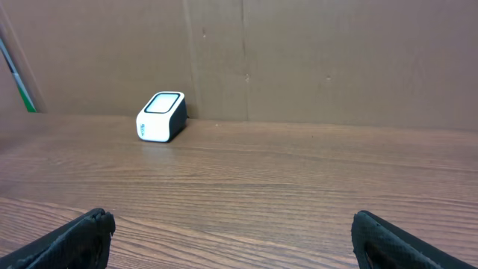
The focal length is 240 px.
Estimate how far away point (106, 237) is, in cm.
8.8
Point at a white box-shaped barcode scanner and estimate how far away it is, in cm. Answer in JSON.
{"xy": [161, 118], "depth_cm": 55.3}
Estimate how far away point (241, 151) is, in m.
0.51
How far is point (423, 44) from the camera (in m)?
0.48
